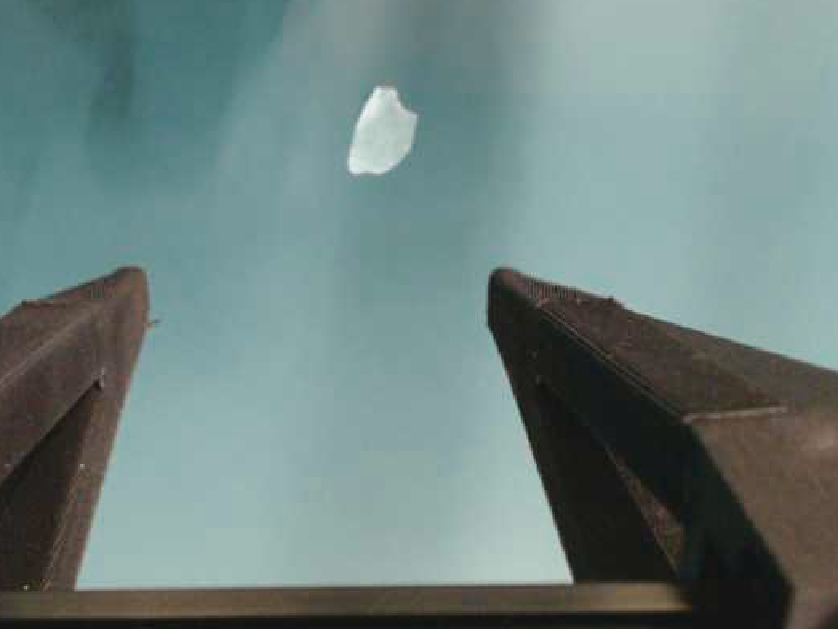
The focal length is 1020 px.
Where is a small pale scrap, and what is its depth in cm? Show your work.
Pixel: (386, 127)
Edge pixels: (375, 173), (394, 88)
Size in the image = √((394 − 375)² + (173 − 88)²) = 87 px
Actual size ≈ 1.7 cm
Depth = focal length × actual size ÷ size in the image = 1020 × 1.7 ÷ 87 = 19.9 cm
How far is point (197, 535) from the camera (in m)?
0.199
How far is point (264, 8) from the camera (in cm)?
20.2
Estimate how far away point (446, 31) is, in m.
0.206
